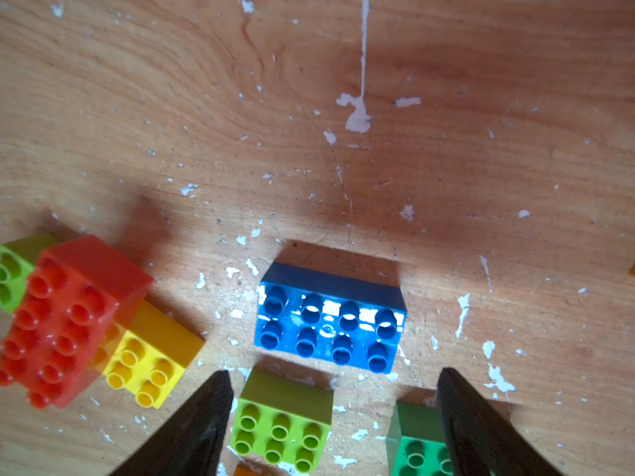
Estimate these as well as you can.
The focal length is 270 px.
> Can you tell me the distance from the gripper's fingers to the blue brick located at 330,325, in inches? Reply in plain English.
The distance from the fingertips to the blue brick located at 330,325 is 1.0 inches.
